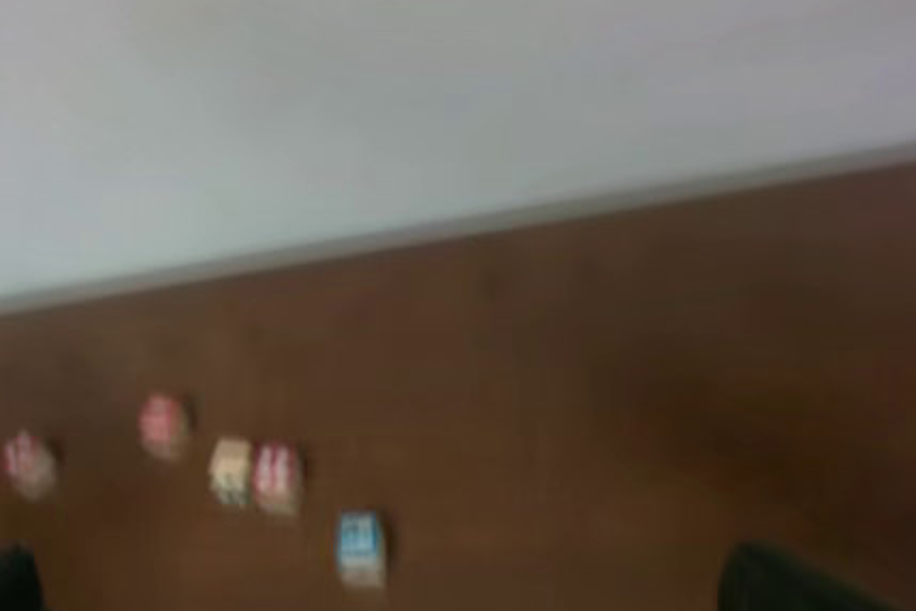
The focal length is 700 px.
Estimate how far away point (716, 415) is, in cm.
52.4
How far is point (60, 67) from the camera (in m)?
0.625
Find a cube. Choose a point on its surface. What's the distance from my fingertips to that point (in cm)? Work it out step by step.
Where the fingertips would meet: pixel (367, 592), depth ~ 9.5 cm
Cube: pixel (359, 524), depth ~ 50.7 cm
Forward = object depth - fingertip depth = 50.7 - 9.5 = 41.2 cm
Right of the fingertips ~ -0.7 cm
Down from the fingertips ~ 10.1 cm
Straight-line distance = sqrt(forward**2 + right**2 + down**2) = sqrt(41.2**2 + (-0.7)**2 + 10.1**2) = 42.4 cm
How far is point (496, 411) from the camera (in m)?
0.572
